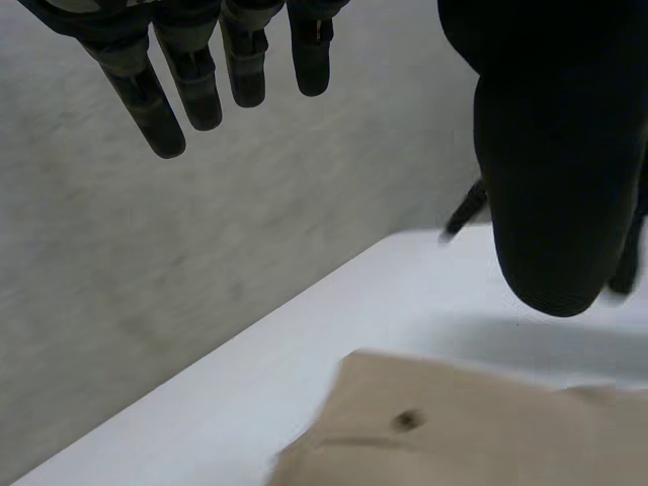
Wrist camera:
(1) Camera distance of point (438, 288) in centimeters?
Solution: 61.1
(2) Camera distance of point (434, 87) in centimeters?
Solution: 115.0
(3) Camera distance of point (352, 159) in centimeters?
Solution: 92.9
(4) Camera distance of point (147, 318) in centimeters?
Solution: 62.7
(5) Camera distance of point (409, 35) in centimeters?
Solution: 107.8
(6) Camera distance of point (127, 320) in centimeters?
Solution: 60.7
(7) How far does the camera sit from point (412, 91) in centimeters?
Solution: 108.3
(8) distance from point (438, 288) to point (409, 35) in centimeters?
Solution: 79.3
